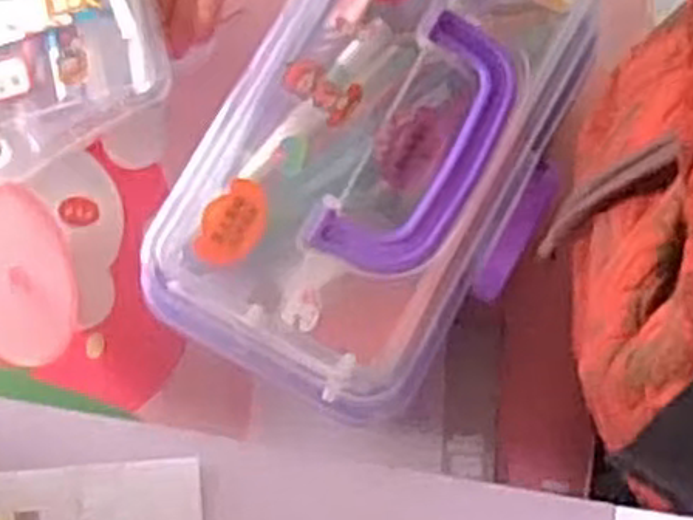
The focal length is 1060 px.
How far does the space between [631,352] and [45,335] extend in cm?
35.0

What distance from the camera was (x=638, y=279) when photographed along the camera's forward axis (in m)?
0.338

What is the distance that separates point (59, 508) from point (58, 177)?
8.91 inches

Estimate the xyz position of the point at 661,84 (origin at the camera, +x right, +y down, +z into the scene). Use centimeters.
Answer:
(11.0, -6.1, 37.2)

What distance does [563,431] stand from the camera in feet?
1.987

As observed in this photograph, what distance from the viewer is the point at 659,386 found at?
0.318 metres

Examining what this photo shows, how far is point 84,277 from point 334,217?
20.6 cm

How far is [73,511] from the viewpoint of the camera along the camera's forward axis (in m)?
0.478

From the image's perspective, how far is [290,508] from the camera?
471 mm

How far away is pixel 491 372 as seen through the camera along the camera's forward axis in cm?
61.1

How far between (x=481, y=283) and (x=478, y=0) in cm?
14.9

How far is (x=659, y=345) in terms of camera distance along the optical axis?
32.0cm

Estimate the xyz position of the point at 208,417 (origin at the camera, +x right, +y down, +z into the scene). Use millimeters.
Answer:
(-79, 90, 604)

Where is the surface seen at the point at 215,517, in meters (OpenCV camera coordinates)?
(-0.058, 0.115, 0.472)

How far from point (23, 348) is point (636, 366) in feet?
1.151

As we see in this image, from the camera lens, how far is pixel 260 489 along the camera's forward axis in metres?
0.475

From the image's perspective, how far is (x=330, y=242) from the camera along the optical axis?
498 millimetres

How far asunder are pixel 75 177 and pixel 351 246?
0.217 meters
